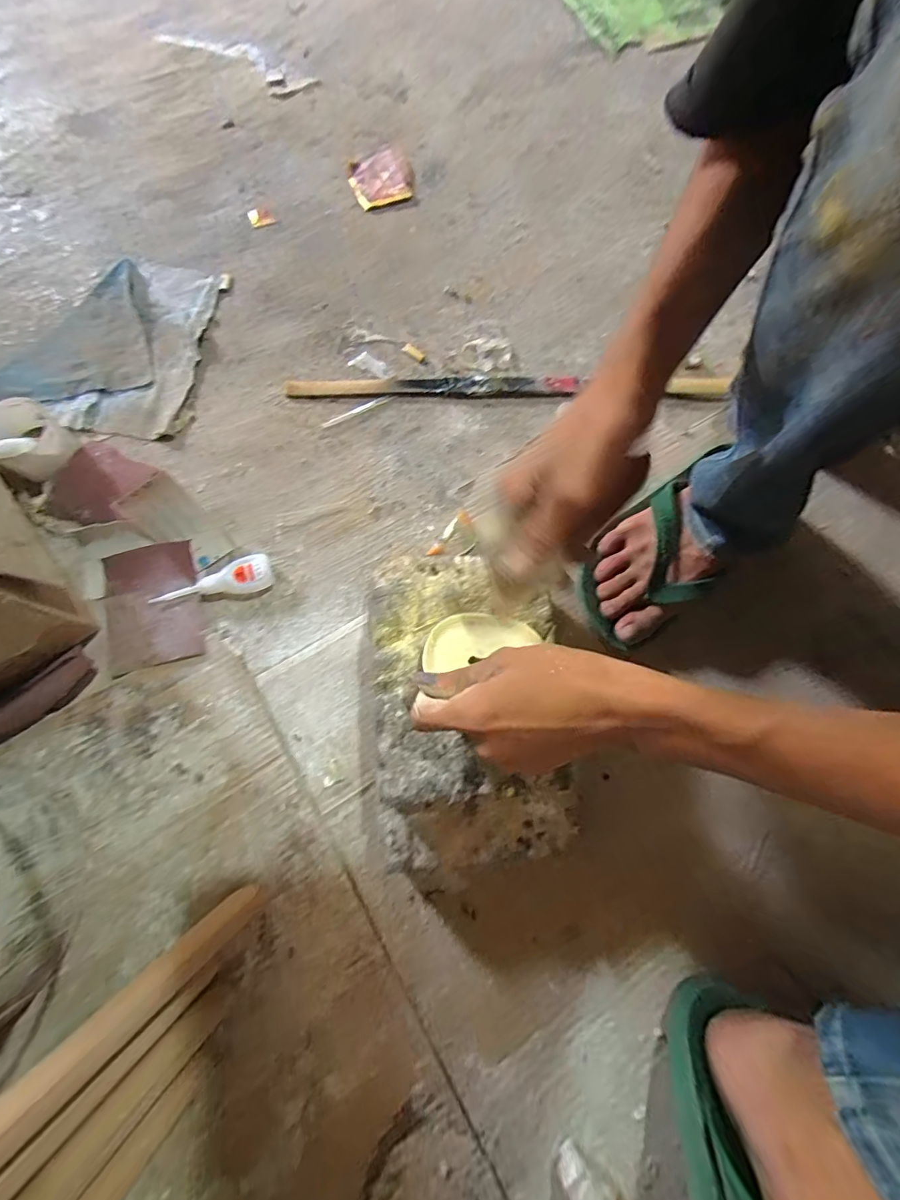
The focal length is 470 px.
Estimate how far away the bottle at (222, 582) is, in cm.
43.8
